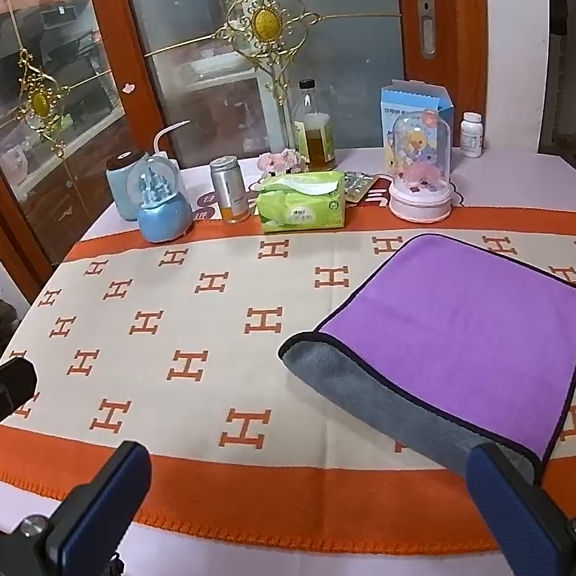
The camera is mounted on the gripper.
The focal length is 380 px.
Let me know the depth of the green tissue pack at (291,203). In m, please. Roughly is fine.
Somewhere near 0.56 meters.
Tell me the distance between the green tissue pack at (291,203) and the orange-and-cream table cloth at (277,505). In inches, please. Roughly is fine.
approx 17 inches
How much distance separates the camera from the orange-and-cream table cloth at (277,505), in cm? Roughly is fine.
I'd say 32 centimeters.
